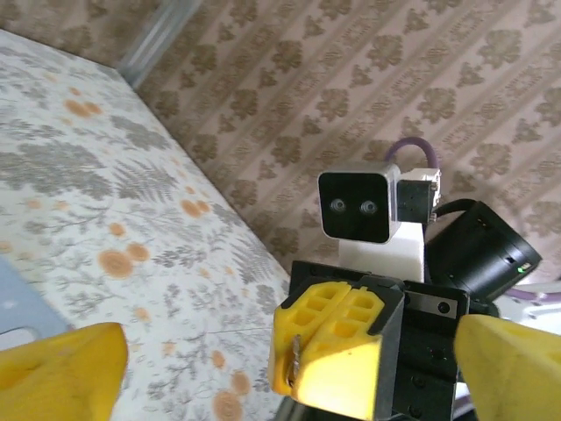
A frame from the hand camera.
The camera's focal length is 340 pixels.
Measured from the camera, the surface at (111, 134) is 57 cm away.
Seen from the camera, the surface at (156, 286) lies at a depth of 41 cm.
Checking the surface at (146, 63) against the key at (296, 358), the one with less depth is the key at (296, 358).
